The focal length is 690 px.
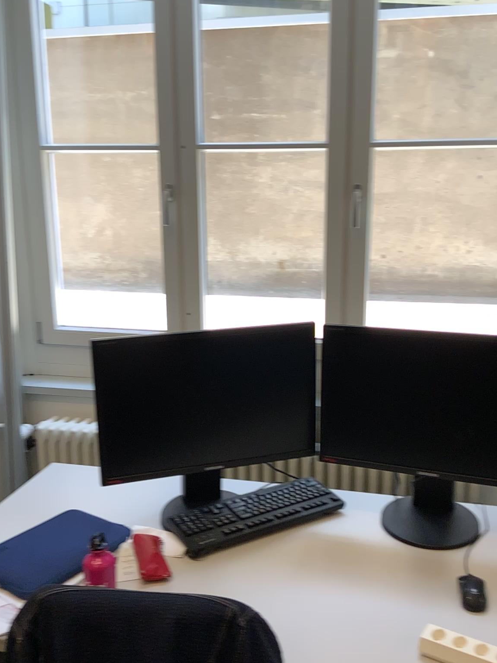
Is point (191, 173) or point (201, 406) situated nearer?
point (201, 406)

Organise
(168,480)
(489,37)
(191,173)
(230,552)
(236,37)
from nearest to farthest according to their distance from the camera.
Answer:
(230,552) < (168,480) < (191,173) < (489,37) < (236,37)

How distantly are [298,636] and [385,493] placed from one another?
3.30ft

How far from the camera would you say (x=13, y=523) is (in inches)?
70.4

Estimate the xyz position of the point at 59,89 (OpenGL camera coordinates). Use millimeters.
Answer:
(-877, 1119, -3199)

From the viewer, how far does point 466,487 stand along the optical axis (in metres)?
1.92

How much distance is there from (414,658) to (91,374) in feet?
3.14

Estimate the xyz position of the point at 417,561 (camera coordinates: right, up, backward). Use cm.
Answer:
(40, -54, -160)

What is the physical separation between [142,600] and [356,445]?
2.70 feet

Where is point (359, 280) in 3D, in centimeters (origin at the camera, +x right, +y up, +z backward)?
(41, 19, -251)

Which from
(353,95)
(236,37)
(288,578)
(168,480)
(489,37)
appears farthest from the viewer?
(236,37)

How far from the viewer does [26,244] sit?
107 inches

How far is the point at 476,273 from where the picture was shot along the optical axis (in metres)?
4.19

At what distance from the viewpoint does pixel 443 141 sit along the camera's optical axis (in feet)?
7.17

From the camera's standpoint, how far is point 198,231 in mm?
2577

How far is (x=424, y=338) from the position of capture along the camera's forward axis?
64.4 inches

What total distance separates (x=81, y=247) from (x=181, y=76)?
8.41 feet

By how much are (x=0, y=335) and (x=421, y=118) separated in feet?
9.11

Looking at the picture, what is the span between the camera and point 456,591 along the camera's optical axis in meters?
1.48

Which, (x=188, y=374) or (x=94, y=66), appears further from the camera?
(x=94, y=66)

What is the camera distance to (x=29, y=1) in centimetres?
254

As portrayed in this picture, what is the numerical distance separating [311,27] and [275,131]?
0.62 m
